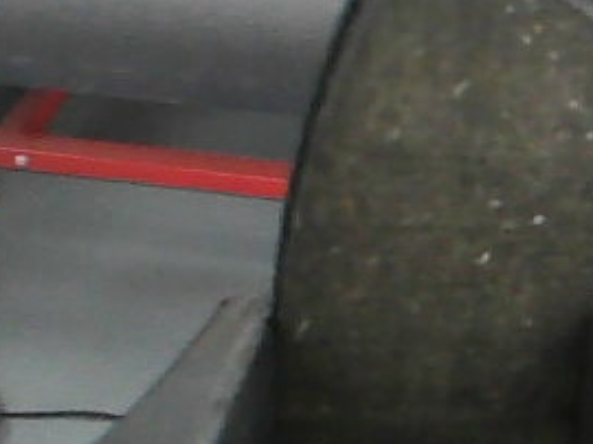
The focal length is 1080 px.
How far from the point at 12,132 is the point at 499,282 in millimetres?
1732

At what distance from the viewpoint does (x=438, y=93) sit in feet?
0.35

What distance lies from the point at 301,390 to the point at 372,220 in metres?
0.02

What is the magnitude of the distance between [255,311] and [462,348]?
2.2cm

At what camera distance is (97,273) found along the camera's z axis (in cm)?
176.2

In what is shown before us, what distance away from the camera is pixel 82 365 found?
1622mm

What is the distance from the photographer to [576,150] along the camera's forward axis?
0.11 metres

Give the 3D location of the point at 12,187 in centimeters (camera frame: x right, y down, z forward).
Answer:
(-47.9, -6.2, 192.4)

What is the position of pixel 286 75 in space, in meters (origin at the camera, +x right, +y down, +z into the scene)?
(-0.007, -0.093, 0.688)

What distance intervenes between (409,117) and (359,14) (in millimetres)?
12

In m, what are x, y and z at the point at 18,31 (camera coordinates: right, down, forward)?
(-0.180, -0.125, 0.726)

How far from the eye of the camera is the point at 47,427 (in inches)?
61.00

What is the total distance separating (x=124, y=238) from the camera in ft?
5.97

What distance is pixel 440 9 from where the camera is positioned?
10.5 centimetres

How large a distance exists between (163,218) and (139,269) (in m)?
0.12

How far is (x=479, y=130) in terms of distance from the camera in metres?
0.11

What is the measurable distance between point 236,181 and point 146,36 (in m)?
1.01

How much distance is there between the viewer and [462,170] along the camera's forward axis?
0.11 metres
